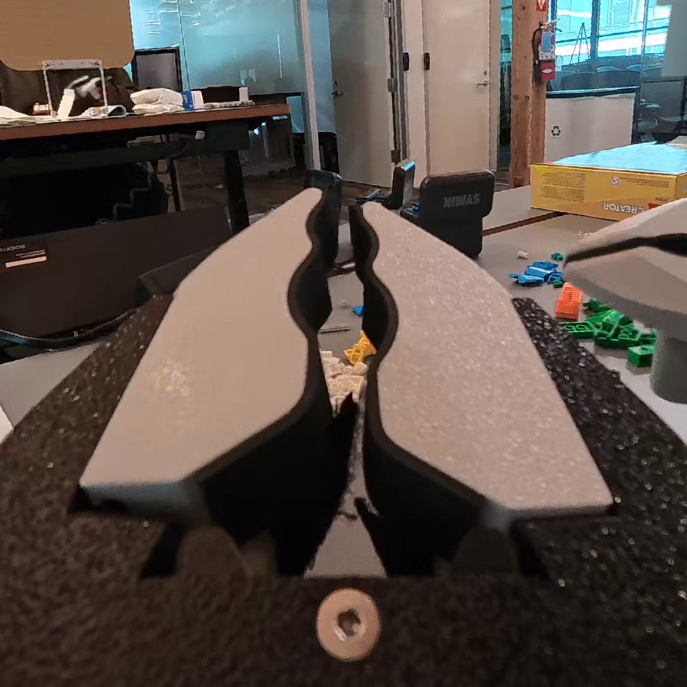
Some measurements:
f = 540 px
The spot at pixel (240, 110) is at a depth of 62.8 inches.
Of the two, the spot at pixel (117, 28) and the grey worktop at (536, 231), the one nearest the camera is the grey worktop at (536, 231).
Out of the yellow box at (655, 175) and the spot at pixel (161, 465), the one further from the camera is the yellow box at (655, 175).
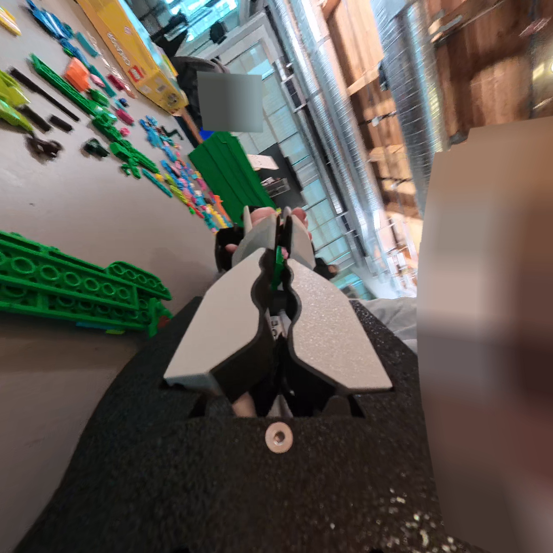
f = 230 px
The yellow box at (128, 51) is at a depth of 16.6 inches.
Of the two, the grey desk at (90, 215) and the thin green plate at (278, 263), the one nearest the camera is the thin green plate.
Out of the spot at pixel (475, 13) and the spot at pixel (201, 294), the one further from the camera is the spot at pixel (475, 13).
